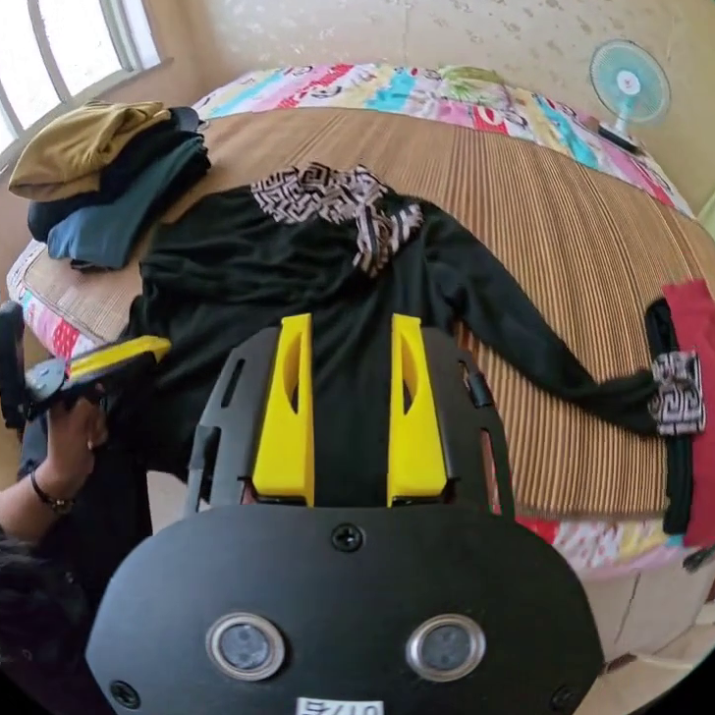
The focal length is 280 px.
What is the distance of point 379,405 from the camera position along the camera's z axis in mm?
324

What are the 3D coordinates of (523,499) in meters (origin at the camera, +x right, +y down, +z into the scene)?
(0.195, 0.171, 0.272)

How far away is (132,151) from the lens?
1.227ft

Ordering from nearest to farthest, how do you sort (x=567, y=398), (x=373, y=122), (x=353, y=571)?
(x=353, y=571)
(x=567, y=398)
(x=373, y=122)

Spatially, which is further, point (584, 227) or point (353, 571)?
point (584, 227)

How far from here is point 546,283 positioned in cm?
39.9

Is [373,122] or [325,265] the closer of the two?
[325,265]

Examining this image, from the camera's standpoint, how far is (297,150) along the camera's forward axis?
0.590m

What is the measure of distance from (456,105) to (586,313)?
1.038m

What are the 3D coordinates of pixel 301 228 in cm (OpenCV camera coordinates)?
(-9.0, -20.5, 40.4)

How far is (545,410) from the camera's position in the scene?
0.315 m

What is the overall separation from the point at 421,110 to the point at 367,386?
41.32 inches

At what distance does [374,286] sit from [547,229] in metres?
0.405

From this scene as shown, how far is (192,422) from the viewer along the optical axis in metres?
0.308

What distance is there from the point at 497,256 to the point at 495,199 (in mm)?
187

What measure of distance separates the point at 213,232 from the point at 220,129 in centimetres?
72.0

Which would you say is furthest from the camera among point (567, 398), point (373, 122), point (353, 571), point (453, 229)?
point (373, 122)

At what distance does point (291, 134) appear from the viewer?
25.29 inches

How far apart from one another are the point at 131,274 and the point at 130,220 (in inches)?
5.40

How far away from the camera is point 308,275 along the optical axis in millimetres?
390

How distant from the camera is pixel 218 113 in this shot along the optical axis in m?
0.824

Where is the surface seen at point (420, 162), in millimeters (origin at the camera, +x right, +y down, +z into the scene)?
(160, -467, 556)

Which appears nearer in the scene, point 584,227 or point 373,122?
point 584,227
